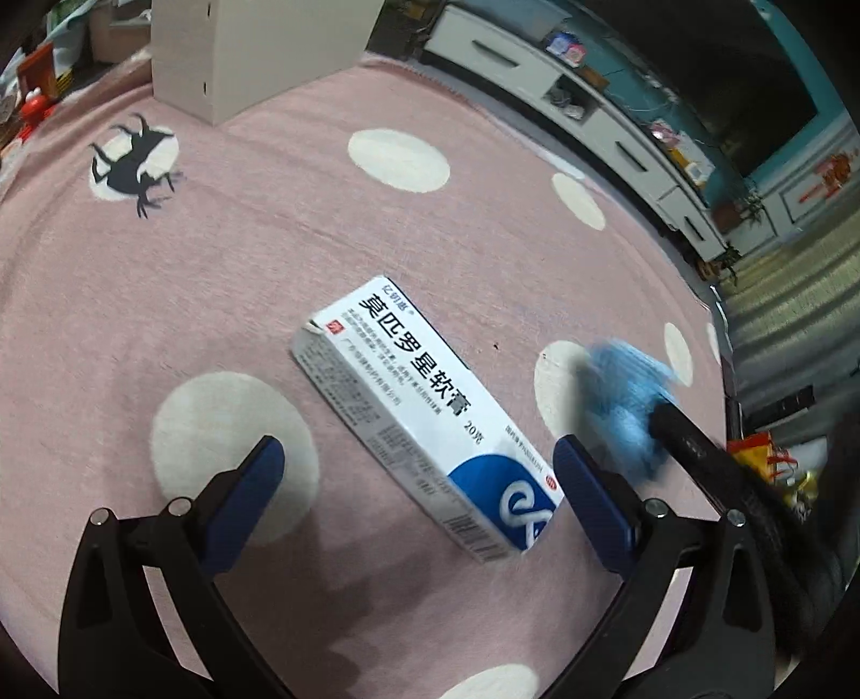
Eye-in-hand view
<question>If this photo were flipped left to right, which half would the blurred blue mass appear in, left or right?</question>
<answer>left</answer>
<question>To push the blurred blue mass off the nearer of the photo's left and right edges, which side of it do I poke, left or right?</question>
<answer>left</answer>
